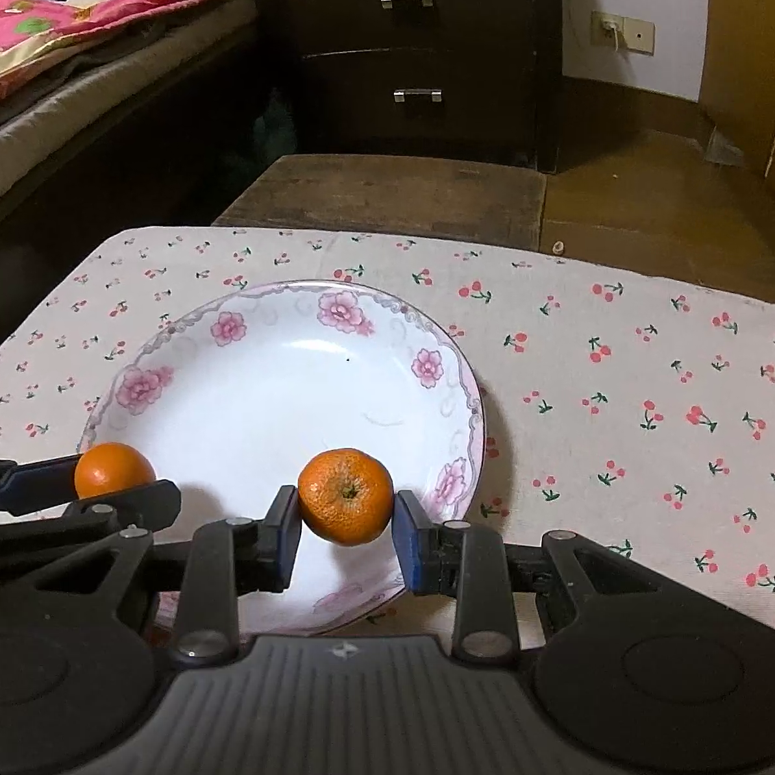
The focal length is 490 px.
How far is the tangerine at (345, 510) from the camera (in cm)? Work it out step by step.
True span: about 3.0 cm
Edge pixels: (345, 448), (345, 545)
Span in the image = 545 - 448 = 97 px
Depth = focal length * true span / span in the image = 490 * 3.0 / 97 = 15.2 cm
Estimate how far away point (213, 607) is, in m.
0.066
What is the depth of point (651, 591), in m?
0.061
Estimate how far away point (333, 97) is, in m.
0.858
